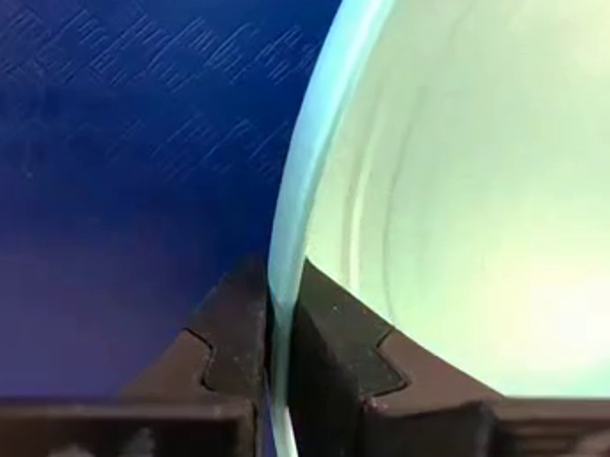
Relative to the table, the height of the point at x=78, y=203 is 0.0 cm.
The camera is 12.6 cm above the table.
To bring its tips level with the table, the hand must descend 3.5 cm.
